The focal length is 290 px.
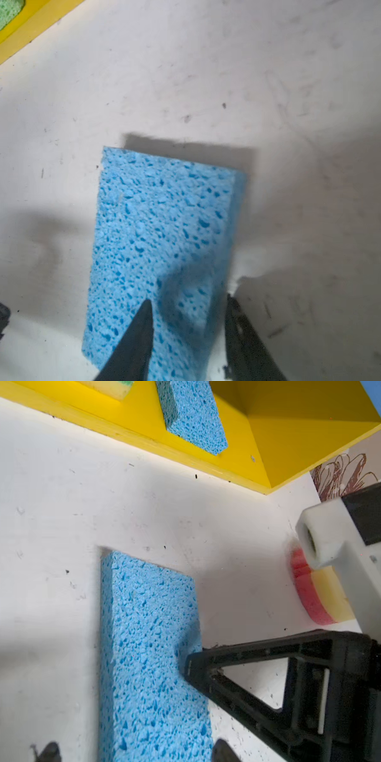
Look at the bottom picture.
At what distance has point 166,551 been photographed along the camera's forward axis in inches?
9.01

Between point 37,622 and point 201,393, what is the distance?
271 millimetres

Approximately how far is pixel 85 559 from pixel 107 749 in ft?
0.322

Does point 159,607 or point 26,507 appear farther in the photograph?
point 159,607

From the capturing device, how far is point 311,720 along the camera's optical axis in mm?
149

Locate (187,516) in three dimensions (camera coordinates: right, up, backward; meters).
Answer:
(-0.005, 0.046, -0.268)

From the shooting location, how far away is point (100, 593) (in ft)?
0.550

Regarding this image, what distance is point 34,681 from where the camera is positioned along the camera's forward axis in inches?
4.80

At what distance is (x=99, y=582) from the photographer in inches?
6.67

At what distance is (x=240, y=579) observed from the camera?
11.92 inches

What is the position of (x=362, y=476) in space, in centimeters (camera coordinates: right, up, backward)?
(34.3, 18.0, -68.5)

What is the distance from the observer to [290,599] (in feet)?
1.248

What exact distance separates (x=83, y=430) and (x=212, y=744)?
216mm

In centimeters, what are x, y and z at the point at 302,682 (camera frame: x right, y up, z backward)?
(5.5, -5.3, -15.5)

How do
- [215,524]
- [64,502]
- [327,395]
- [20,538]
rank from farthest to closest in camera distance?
[327,395] → [215,524] → [64,502] → [20,538]

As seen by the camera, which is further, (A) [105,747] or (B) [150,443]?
(B) [150,443]

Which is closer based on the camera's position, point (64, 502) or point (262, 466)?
point (64, 502)

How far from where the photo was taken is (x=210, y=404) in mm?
315

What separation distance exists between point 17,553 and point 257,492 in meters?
0.340

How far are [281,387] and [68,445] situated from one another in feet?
1.068

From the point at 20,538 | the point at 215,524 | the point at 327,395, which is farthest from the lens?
the point at 327,395

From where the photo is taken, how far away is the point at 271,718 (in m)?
0.153

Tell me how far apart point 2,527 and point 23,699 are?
81mm
